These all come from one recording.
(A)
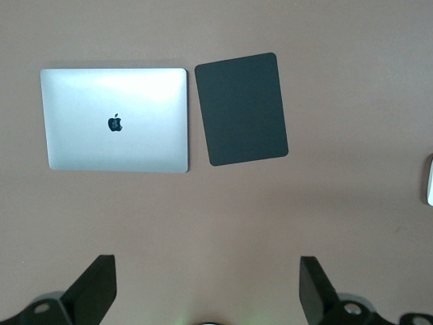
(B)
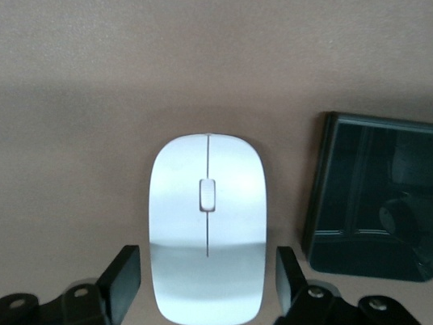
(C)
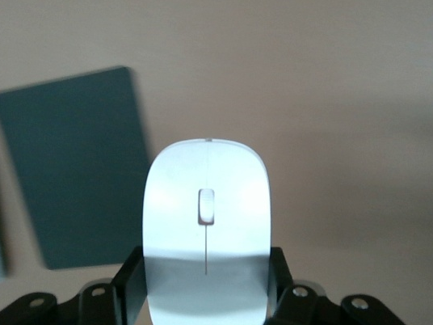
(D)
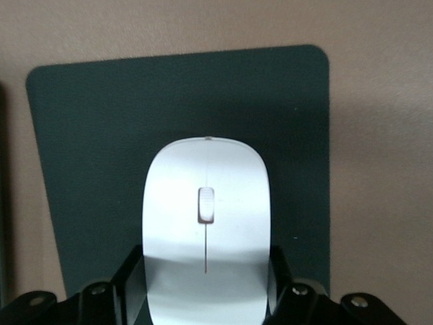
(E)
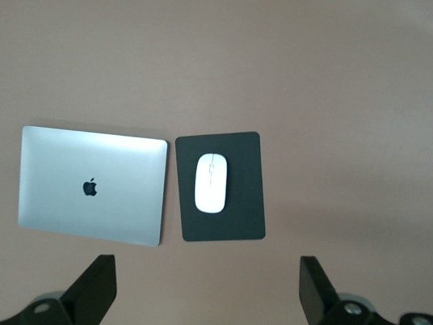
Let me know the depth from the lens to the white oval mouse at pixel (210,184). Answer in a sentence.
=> The camera is 59.2 centimetres from the white oval mouse at pixel (210,184).
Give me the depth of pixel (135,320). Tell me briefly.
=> 65.8 centimetres from the camera.
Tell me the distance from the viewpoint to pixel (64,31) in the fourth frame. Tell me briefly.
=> About 16.4 centimetres from the camera.
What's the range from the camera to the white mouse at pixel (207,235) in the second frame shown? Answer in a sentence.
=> Its depth is about 14.6 centimetres.
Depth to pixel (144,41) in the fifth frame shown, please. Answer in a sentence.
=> The camera is 60.6 centimetres from pixel (144,41) in the fifth frame shown.
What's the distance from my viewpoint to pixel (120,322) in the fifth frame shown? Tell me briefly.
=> 66.2 centimetres, roughly.
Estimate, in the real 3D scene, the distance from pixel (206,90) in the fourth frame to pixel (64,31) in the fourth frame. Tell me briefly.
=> Close to 8.0 centimetres.
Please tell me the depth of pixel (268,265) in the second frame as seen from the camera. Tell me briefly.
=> Somewhere near 17.7 centimetres.
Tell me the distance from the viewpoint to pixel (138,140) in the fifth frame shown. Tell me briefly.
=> Roughly 61.5 centimetres from the viewpoint.
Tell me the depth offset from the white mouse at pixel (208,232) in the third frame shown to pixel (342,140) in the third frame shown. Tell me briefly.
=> 14.5 centimetres behind.
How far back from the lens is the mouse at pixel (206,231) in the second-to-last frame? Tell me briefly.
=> Maybe 14.5 centimetres.
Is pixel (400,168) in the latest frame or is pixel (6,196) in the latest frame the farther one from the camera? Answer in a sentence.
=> Pixel (6,196) in the latest frame lies farther out.
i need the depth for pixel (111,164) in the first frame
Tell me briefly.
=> Looks like 67.4 centimetres.
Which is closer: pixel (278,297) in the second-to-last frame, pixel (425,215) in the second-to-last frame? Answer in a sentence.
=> The nearer one is pixel (278,297) in the second-to-last frame.
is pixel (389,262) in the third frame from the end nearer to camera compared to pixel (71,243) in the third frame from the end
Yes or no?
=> Yes.
